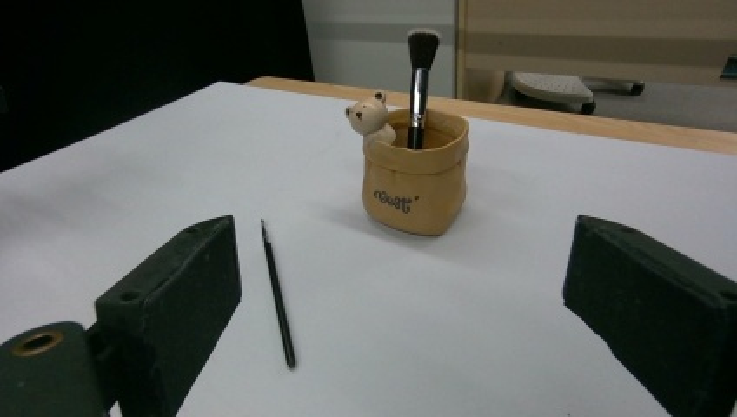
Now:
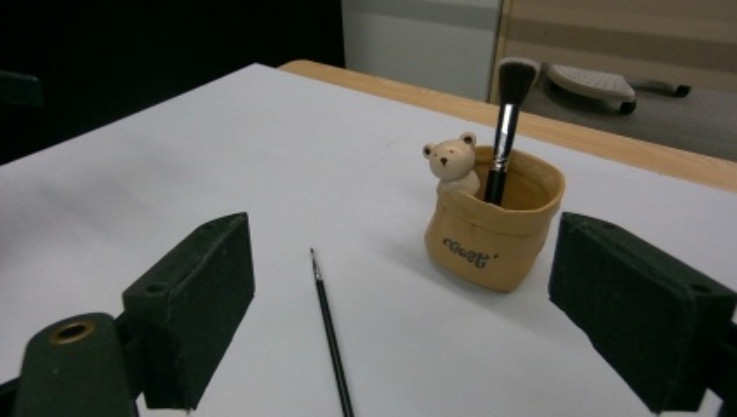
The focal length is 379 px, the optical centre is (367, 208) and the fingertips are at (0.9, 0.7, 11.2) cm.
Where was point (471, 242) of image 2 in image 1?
[395, 188]
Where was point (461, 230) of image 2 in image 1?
[385, 178]
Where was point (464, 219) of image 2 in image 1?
[385, 167]
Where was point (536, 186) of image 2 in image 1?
[449, 137]
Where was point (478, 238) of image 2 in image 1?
[399, 183]
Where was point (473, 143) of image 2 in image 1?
[383, 99]
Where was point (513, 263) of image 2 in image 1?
[434, 204]
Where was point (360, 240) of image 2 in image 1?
[306, 209]
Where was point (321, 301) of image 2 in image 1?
[269, 260]
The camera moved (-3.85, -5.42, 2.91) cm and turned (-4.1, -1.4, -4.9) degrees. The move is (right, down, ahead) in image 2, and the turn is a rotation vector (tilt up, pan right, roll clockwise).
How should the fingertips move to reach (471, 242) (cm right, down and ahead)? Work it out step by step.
Match in image 1: (395, 188)
Lens distortion: small
Corrected for the turn = (395, 188) rotated by (4.1, 1.4, 4.9) degrees = (407, 164)
Shift in y = 164 - 242 = -78 px
Pixels from centre = 164 - 208 = -44 px
Depth = (focal length * move down - pixels from centre * move ahead) / shift = (379 * (-5.42) - (-44) * 2.91) / (-78) = (-2054.18 - (-128.04)) / (-78) = -1926.14 / (-78) = 24.7 cm
Right of the camera = (x - centre x) * depth / focal length = (471 - 367) * 24.7 / 379 = 6.8 cm
Down from the camera = (y - centre y) * depth / focal length = (242 - 208) * 24.7 / 379 = 2.2 cm
Offset = (right, down, depth) - fingertips = (6.8, 2.2, 24.7) - (0.9, 0.7, 11.2) = (5.9, 1.5, 13.5) cm
Is that point where the fingertips would close? no
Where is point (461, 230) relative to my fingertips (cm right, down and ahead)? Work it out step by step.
Match in image 1: (385, 178)
Lens distortion: small
Corrected for the turn = (385, 178) rotated by (4.1, 1.4, 4.9) degrees = (398, 153)
Shift in y = 153 - 230 = -77 px
Pixels from centre = 153 - 208 = -55 px
Depth = (focal length * move down - pixels from centre * move ahead) / shift = (379 * (-5.42) - (-55) * 2.91) / (-77) = (-2054.18 - (-160.05)) / (-77) = -1894.13 / (-77) = 24.6 cm
Right of the camera = (x - centre x) * depth / focal length = (461 - 367) * 24.6 / 379 = 6.1 cm
Down from the camera = (y - centre y) * depth / focal length = (230 - 208) * 24.6 / 379 = 1.4 cm
Offset = (right, down, depth) - fingertips = (6.1, 1.4, 24.6) - (0.9, 0.7, 11.2) = (5.2, 0.7, 13.4) cm
Is that point where the fingertips would close? no
